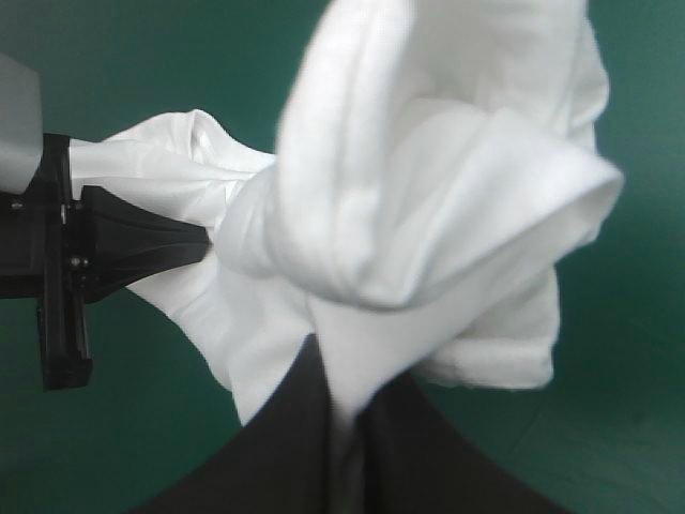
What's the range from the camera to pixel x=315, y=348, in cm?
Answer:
10.8 cm from the camera.
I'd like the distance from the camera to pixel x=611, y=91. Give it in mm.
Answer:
It's 211 mm away.
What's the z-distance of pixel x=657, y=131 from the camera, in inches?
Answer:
Looks like 7.9 in.
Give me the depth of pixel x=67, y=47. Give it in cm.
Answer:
Looks like 52.3 cm.
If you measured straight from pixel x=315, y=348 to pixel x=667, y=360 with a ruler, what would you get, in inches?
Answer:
Roughly 5.9 in in a straight line.
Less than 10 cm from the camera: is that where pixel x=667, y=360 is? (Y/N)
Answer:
N
